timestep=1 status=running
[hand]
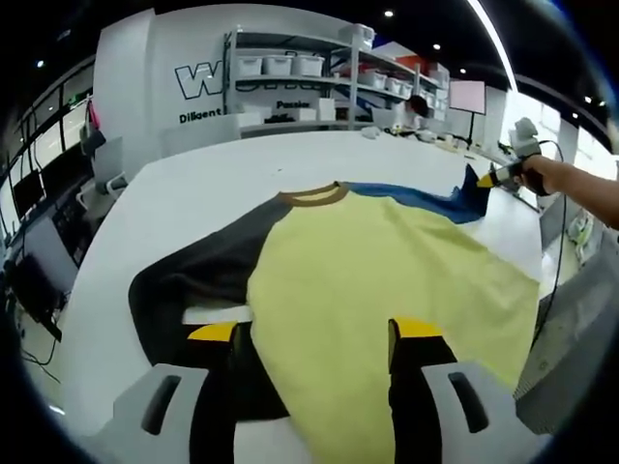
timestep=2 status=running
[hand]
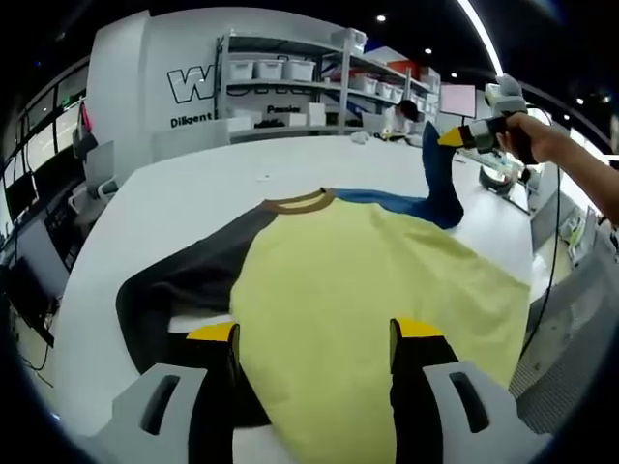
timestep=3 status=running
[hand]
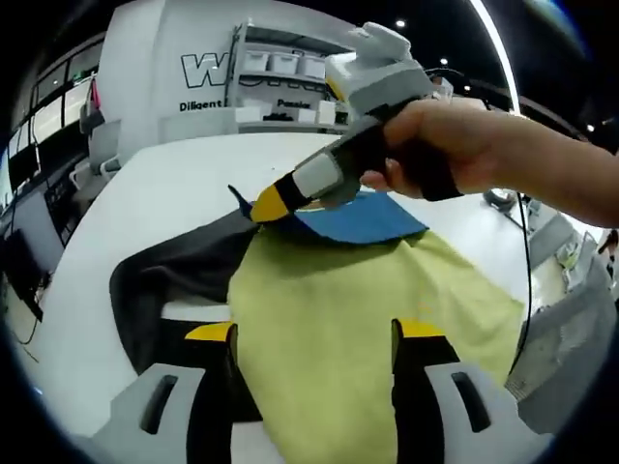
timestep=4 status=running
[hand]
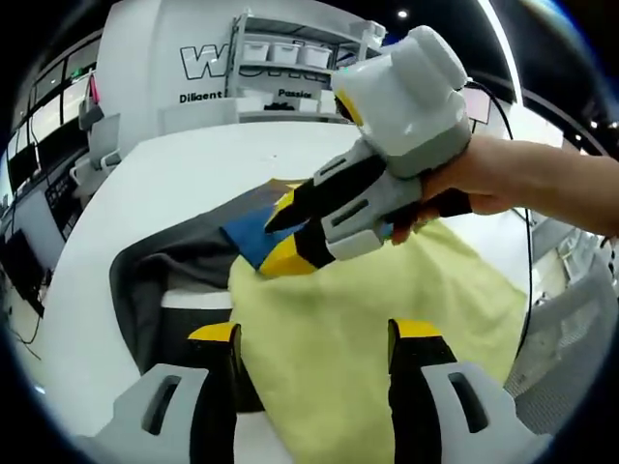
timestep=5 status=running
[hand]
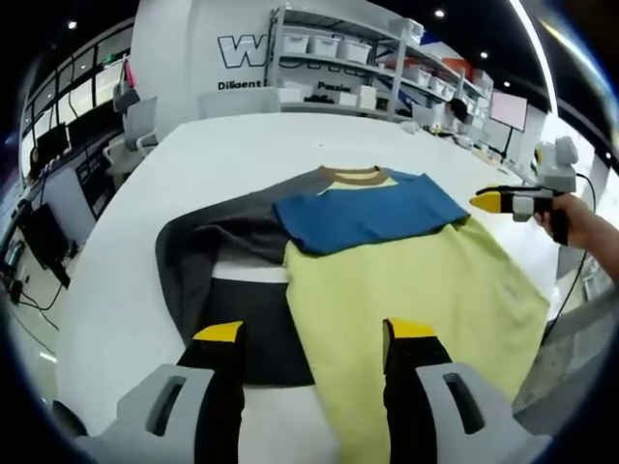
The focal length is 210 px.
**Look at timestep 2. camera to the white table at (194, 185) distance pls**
about 45.1 cm

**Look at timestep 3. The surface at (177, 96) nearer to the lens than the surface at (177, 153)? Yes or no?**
no

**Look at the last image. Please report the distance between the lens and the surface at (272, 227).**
about 21.7 cm

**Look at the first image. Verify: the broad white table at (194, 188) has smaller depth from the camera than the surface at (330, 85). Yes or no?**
yes

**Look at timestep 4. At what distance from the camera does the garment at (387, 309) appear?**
about 17.1 cm

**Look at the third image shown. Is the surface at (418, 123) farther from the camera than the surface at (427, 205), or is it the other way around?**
the surface at (427, 205)

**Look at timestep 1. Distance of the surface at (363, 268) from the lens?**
about 22.0 cm

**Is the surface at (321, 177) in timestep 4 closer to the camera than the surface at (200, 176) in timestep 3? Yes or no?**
yes

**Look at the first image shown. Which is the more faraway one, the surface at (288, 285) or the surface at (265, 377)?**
the surface at (288, 285)

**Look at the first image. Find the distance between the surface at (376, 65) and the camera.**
about 256.2 cm

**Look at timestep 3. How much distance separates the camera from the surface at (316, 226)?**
about 29.2 cm

